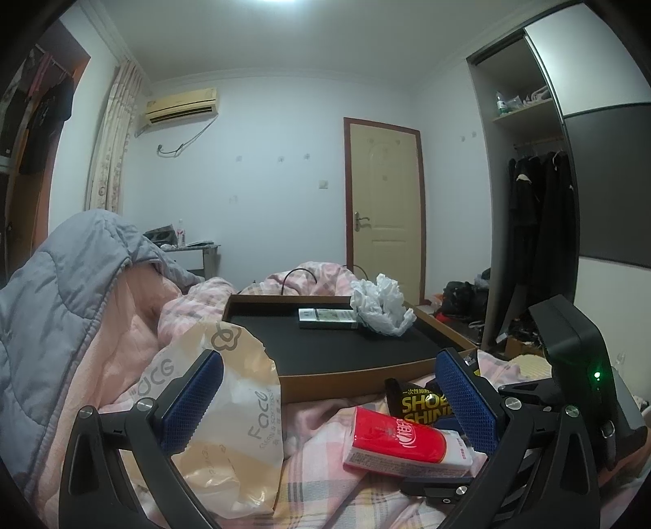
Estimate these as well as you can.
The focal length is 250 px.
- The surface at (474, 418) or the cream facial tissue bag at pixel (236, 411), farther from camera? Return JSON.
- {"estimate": "cream facial tissue bag at pixel (236, 411)"}
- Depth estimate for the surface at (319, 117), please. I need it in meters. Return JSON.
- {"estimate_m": 2.08}
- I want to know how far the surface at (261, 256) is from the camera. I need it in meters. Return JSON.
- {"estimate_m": 2.15}
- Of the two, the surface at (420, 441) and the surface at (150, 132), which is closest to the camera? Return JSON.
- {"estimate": "surface at (420, 441)"}
